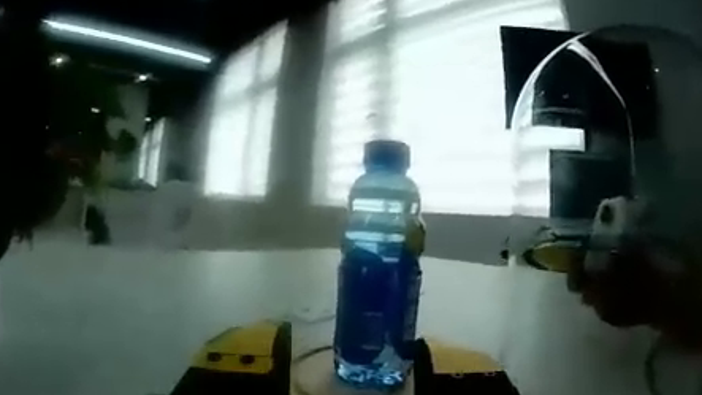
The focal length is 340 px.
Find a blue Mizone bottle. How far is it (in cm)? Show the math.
Pixel: (376, 278)
Opposite edges: (342, 261), (421, 268)
Size in pixels = √((421 - 342)² + (268 - 261)²) = 79 px
True size ≈ 6.4 cm
Distance = focal length × true size / size in pixels = 340 × 6.4 / 79 = 27.5 cm
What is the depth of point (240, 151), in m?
3.29
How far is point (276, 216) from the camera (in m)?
2.66
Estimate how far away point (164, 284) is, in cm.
51.9
